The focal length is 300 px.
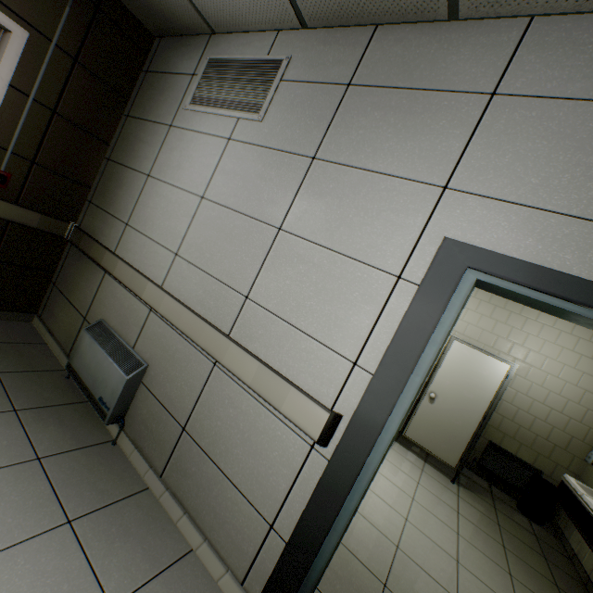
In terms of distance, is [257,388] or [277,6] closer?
[257,388]

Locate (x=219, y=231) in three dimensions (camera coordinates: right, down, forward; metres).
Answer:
(-0.56, -0.47, 2.15)

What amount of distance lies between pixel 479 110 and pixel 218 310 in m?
1.83

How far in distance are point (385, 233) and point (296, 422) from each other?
1.09m

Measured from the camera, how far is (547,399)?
194 inches

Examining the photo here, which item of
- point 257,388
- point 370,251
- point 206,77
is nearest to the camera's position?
point 370,251

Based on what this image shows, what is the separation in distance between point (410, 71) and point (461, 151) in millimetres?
602

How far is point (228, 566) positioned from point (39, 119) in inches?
149

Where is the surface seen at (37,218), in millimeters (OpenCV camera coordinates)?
(-2530, -765, 2896)

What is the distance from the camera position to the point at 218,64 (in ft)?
8.10

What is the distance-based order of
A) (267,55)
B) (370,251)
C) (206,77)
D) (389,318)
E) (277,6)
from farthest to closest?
(206,77)
(267,55)
(277,6)
(370,251)
(389,318)

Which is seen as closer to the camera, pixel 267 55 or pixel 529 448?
pixel 267 55

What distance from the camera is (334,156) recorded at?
5.87 ft

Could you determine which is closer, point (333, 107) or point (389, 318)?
point (389, 318)

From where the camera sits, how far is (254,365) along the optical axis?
5.74 feet

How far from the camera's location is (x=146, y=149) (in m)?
2.79

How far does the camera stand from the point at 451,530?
3.19 metres

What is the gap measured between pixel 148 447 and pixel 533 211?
2.65 m

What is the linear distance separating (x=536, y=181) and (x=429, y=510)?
3.62 metres

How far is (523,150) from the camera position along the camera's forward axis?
4.34ft

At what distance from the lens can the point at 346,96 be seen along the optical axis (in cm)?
182

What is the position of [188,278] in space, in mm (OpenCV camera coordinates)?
(-806, -135, 2213)

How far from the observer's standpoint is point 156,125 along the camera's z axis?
279 centimetres
